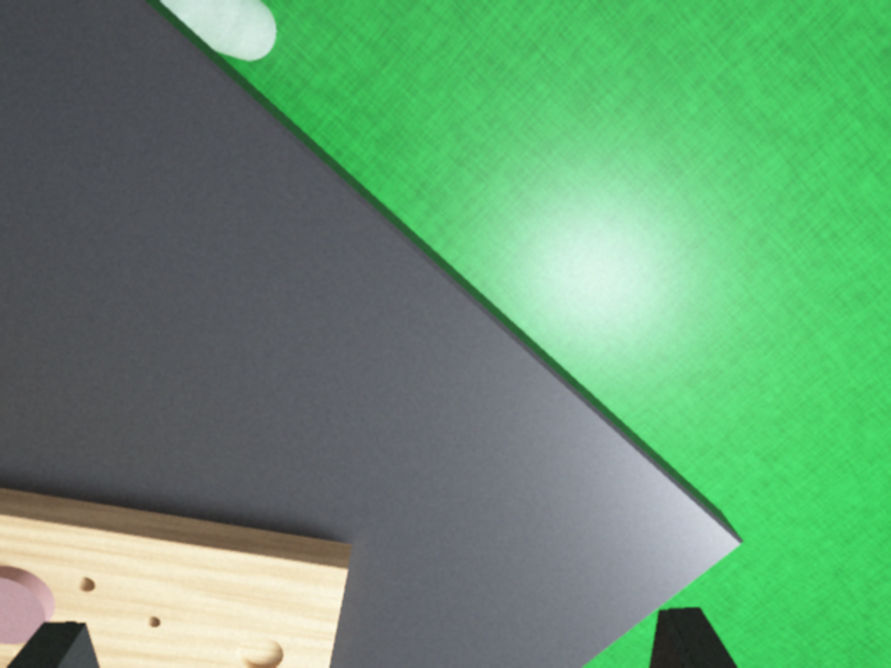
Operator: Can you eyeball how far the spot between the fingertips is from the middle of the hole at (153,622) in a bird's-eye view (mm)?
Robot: 202 mm
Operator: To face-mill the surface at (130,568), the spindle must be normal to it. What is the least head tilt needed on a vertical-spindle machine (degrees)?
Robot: 0 degrees
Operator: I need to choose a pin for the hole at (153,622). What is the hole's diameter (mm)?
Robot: 7 mm
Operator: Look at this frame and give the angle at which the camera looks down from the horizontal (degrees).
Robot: 71 degrees
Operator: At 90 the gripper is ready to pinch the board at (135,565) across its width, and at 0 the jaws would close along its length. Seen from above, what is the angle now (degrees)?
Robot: 12 degrees
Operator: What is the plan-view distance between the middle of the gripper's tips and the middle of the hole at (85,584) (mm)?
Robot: 206 mm
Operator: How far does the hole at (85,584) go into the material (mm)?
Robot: 6 mm
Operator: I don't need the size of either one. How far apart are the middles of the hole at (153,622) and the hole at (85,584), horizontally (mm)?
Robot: 37 mm
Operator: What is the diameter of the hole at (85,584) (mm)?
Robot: 9 mm
